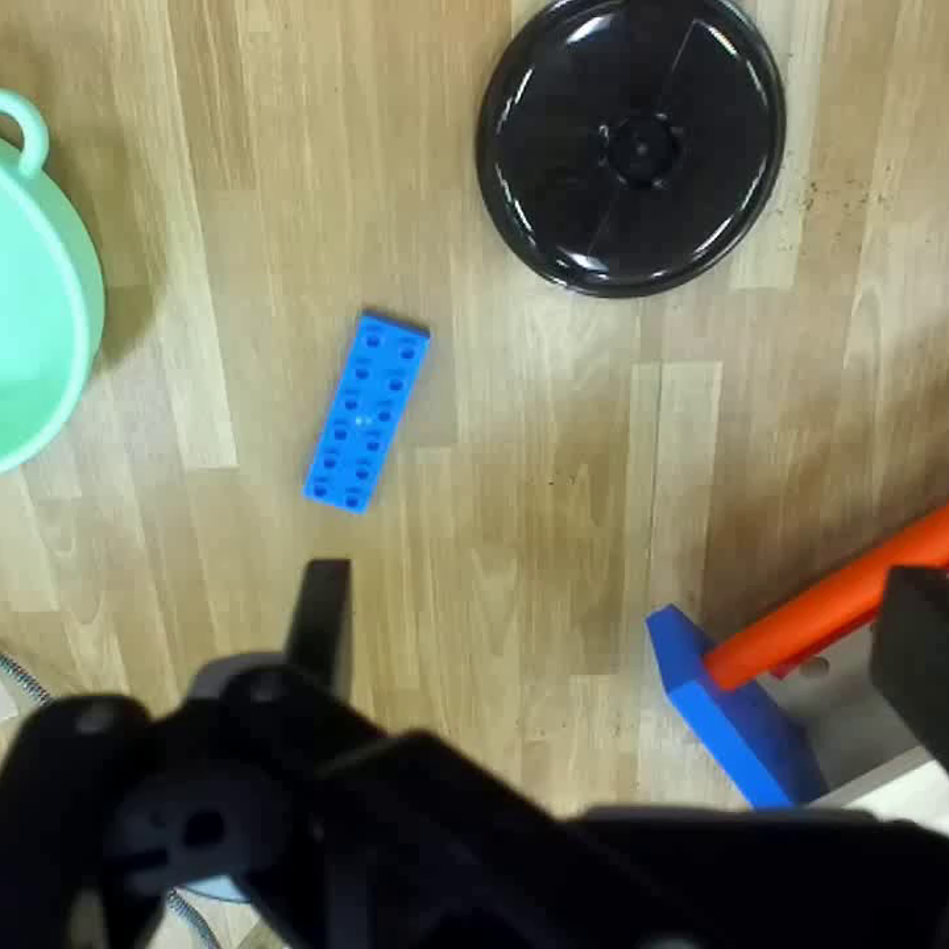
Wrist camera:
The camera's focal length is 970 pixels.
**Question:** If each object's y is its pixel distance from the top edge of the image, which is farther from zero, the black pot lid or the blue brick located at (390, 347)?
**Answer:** The blue brick.

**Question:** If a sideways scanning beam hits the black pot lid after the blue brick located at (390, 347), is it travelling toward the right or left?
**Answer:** Right.

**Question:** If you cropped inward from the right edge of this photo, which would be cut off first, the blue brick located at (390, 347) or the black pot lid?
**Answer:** The black pot lid.

